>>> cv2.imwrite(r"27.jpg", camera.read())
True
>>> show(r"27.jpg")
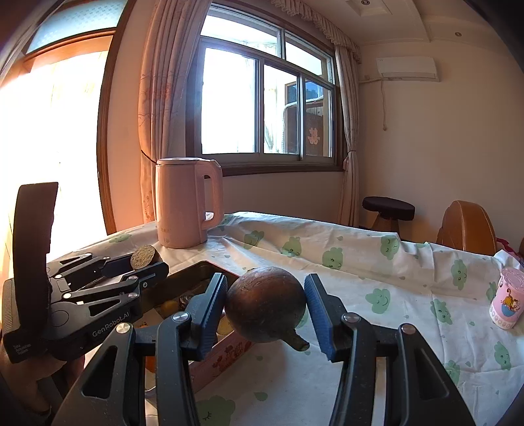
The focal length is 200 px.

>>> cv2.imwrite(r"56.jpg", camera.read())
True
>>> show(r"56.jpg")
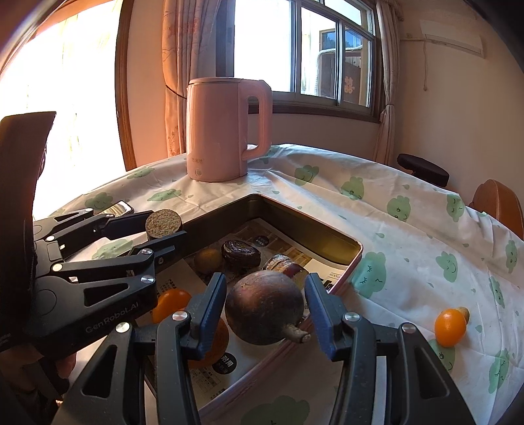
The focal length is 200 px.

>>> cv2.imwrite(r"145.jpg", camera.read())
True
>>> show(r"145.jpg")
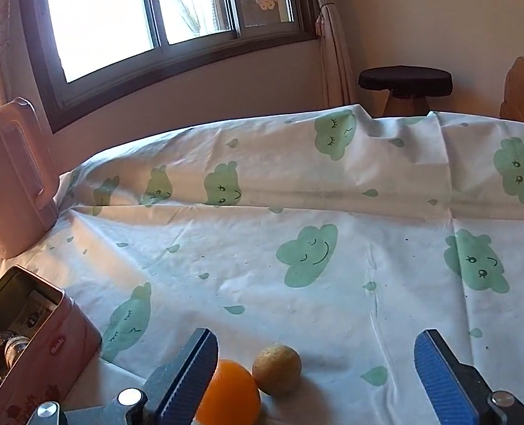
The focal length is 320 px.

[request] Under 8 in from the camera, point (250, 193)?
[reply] no
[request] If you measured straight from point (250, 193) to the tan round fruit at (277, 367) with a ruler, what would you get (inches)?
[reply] 7.8
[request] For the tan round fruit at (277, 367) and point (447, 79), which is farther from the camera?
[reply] point (447, 79)
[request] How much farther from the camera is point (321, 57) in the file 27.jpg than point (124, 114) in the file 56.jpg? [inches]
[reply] 42.6
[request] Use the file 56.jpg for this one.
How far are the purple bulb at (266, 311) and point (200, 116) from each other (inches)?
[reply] 14.4
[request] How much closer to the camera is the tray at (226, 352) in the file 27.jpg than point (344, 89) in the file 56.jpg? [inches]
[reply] 51.1
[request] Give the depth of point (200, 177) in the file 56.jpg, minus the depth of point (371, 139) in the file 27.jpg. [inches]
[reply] -67.8
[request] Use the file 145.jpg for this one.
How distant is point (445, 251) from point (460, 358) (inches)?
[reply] 3.6
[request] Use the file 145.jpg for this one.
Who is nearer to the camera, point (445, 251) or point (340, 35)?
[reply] point (445, 251)
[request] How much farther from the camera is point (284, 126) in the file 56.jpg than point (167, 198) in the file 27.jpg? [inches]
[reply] 31.8
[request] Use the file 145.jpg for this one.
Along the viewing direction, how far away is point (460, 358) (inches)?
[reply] 5.0
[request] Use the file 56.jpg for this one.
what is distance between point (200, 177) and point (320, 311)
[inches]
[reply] 14.8
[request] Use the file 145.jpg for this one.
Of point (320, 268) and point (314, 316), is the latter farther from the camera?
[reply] no
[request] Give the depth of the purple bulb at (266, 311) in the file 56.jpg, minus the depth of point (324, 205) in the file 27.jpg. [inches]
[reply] -80.4
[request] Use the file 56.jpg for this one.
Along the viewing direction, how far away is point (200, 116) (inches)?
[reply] 13.0
